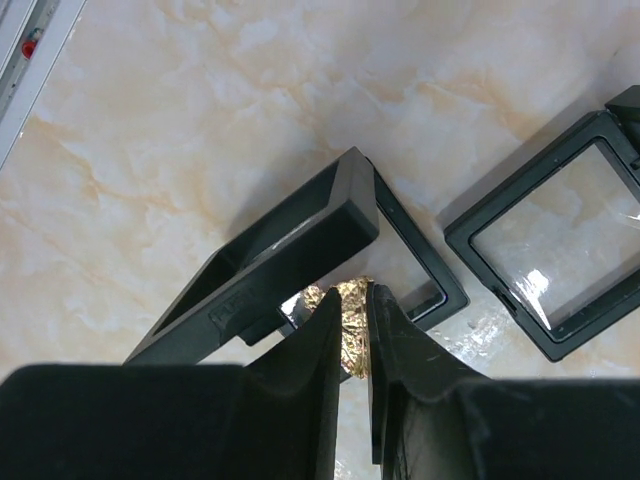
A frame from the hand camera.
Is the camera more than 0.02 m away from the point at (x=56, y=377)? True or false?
True.
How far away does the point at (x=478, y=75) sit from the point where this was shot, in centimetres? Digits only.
15
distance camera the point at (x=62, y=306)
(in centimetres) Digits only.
20
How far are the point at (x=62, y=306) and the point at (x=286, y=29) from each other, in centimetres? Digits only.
15
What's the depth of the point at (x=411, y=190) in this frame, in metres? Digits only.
0.16
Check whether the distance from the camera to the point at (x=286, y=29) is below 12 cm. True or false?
False.
